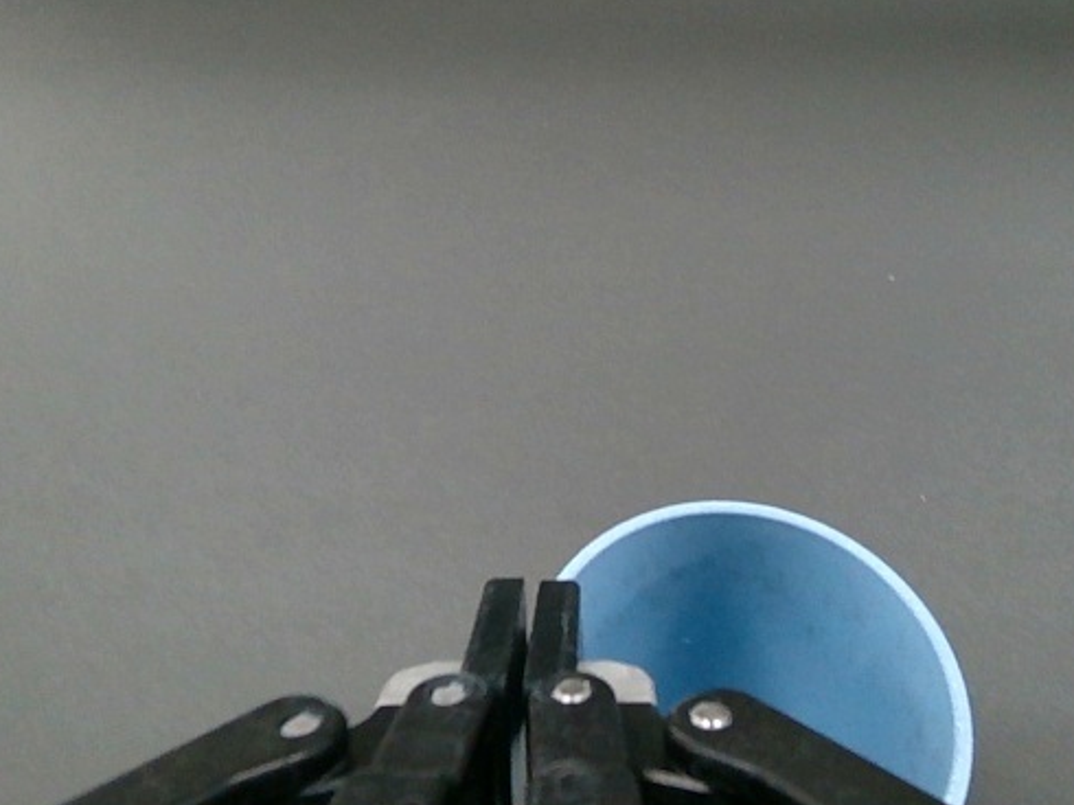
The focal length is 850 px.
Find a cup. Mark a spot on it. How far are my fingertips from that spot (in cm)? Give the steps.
Where the fingertips would meet: pixel (534, 668), depth ≈ 16.4 cm
Cup: pixel (792, 624), depth ≈ 18.3 cm
Forward = object depth − fingertip depth = 18.3 − 16.4 = 1.9 cm
Right of the fingertips ≈ 5.5 cm
Down from the fingertips ≈ -0.2 cm
Distance = √(forward² + right² + down²) = √(1.9² + 5.5² + (-0.2)²) = 5.8 cm
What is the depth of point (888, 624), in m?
0.156
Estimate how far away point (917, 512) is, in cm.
27.9
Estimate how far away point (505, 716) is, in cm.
12.9
